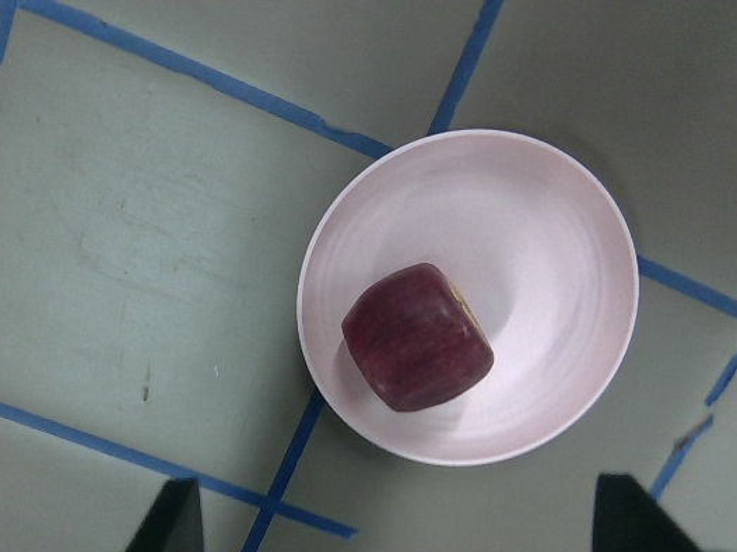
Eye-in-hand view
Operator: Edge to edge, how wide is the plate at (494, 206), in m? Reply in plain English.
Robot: Best guess: 0.194 m.
